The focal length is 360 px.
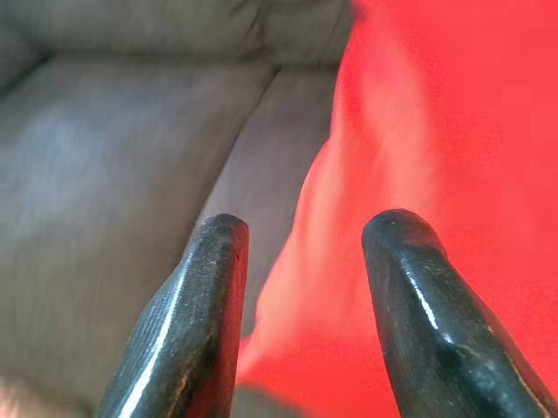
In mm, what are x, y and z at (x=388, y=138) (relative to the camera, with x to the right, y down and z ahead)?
(84, -53, 273)

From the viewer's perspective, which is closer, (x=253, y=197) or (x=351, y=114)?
(x=351, y=114)

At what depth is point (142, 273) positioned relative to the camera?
38.2 cm

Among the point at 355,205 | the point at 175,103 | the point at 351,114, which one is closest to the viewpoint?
the point at 355,205

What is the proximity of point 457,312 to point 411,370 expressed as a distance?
0.051ft

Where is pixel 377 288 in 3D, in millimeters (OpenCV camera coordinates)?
(25, 21, 89)

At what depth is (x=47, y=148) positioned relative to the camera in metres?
0.493

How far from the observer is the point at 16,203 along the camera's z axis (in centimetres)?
44.1

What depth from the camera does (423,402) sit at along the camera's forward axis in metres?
0.062

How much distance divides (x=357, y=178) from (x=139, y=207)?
0.270 metres

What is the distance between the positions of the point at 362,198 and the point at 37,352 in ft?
1.271

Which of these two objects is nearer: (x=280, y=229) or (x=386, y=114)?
(x=386, y=114)

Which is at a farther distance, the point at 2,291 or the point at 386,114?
the point at 2,291

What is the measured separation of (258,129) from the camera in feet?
1.584

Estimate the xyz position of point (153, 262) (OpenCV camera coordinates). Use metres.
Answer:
(-0.139, 0.062, 0.386)

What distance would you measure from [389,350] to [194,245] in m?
0.050

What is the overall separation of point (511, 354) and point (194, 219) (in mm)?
379

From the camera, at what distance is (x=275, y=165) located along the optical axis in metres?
0.423

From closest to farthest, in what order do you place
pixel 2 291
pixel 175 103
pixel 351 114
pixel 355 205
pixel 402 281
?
pixel 402 281 → pixel 355 205 → pixel 351 114 → pixel 2 291 → pixel 175 103

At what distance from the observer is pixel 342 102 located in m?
0.331

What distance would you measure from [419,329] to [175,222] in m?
0.373

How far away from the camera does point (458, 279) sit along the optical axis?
0.214 feet

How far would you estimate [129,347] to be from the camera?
0.195 ft
